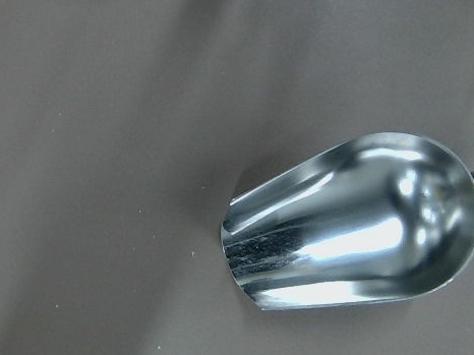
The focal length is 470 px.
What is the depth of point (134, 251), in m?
0.30
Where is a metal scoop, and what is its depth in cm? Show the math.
Pixel: (373, 221)
Endpoints: (373, 134), (385, 300)
Size in the image = sqrt((385 - 373)^2 + (300 - 134)^2) = 166 px
Physical size ≈ 9.6 cm
Distance = focal length * physical size / size in the image = 470 * 9.6 / 166 = 27.2 cm
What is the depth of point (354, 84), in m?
0.30
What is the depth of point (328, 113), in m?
0.30
